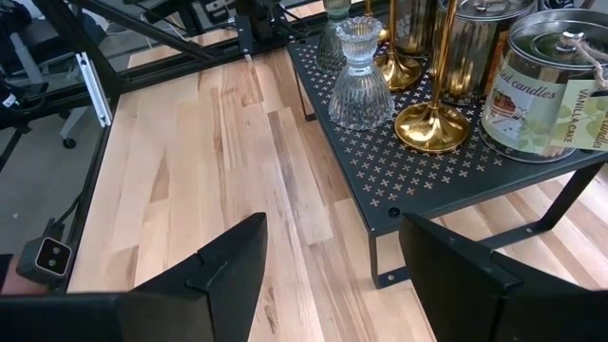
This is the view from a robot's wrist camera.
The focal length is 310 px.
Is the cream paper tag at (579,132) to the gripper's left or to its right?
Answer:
right
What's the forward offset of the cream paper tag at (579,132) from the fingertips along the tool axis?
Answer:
10.7 centimetres
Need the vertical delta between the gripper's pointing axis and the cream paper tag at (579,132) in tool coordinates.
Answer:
0.9 centimetres up
